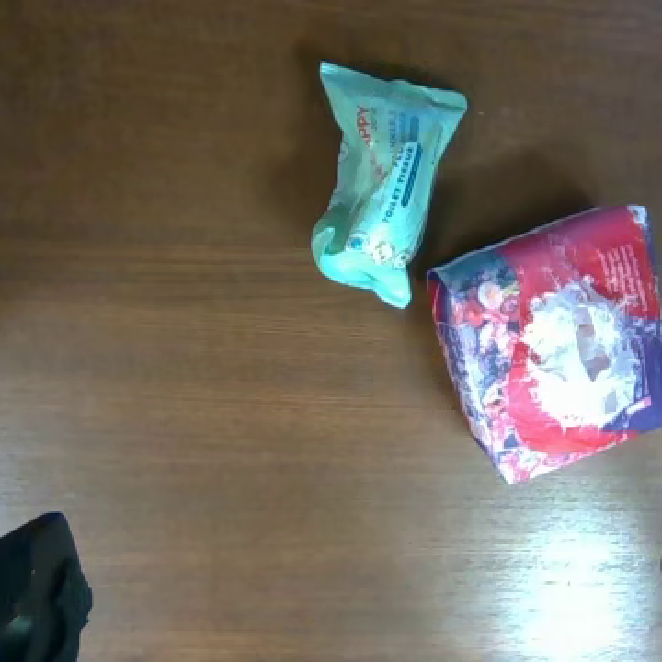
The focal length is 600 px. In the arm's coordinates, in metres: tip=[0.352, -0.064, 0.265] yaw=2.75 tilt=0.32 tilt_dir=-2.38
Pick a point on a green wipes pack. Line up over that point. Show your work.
Green wipes pack: at (396, 116)
Spot straight below the gripper: (312, 315)
Offset right in the image: about 0.043 m
Offset up in the image: about 0.110 m
Image right, in the arm's axes = (cos(yaw), sin(yaw)) = (cos(2.75), sin(2.75)) = (-0.924, 0.382)
Image up, in the arm's axes = (-sin(yaw), cos(yaw)) = (-0.382, -0.924)
Move = offset right * image right + offset up * image up = 0.043 * (-0.924, 0.382) + 0.110 * (-0.382, -0.924) = (-0.082, -0.085) m
Target = tip + move = (0.352, -0.064) + (-0.082, -0.085) = (0.270, -0.149) m
Distance to move = sqrt((-0.082)^2 + (-0.085)^2) = 0.118 m
Lined up before the move (within 0.02 m)? 0.118 >= 0.02, so no
